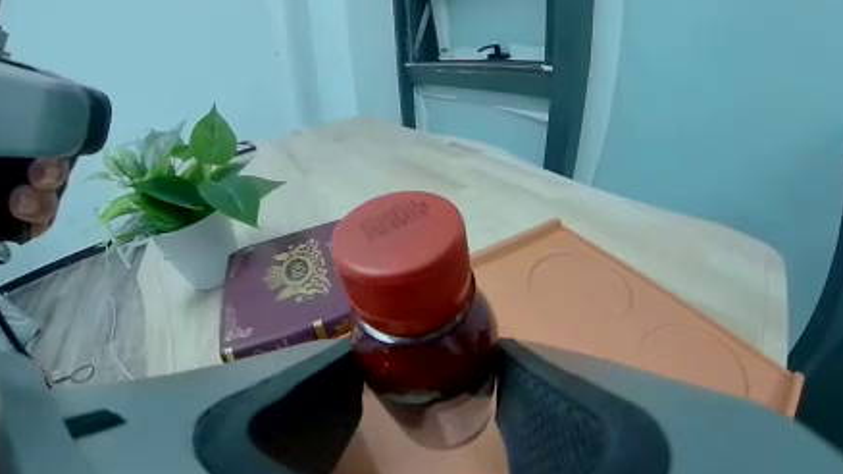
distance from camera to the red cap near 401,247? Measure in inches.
It's about 3 in away.

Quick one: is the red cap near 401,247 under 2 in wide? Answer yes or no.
yes

